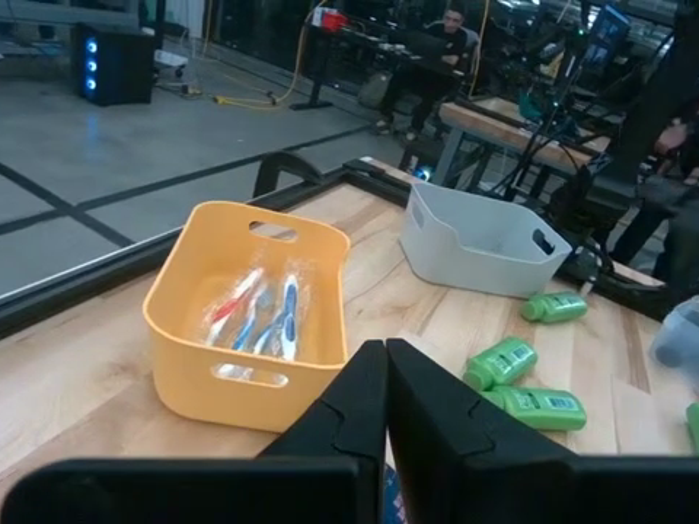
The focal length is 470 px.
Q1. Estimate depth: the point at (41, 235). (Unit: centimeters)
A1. 197 cm

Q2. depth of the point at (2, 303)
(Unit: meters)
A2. 0.36 m

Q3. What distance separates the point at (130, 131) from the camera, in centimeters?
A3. 322 cm

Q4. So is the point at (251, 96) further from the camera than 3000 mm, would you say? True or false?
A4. True

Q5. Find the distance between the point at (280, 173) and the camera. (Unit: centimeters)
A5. 78 cm

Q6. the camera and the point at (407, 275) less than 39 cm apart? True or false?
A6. False

